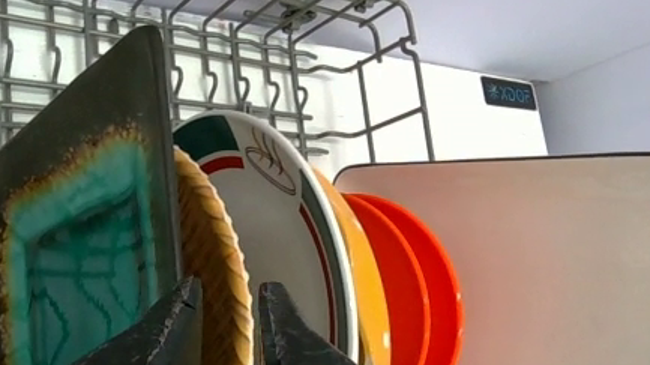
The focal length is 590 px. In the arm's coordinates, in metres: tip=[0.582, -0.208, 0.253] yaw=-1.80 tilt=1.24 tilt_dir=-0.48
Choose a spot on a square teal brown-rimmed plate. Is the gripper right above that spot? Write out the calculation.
Square teal brown-rimmed plate: pixel (72, 226)
Going straight down, the gripper lands at: (76, 330)
Gap right in the image ≈ -0.008 m
Gap up in the image ≈ 0.039 m
Image right, in the arm's axes = (cos(yaw), sin(yaw)) = (cos(-1.80), sin(-1.80)) = (-0.227, -0.974)
Image up, in the arm's axes = (-sin(yaw), cos(yaw)) = (0.974, -0.227)
Move = gap right * image right + gap up * image up = -0.008 * (-0.227, -0.974) + 0.039 * (0.974, -0.227) = (0.040, -0.001) m
New position = tip + move = (0.582, -0.208) + (0.040, -0.001) = (0.622, -0.209) m
Distance to move = sqrt(0.040^2 + (-0.001)^2) = 0.040 m
Lined up (within 0.02 m)? 0.040 >= 0.02, so no
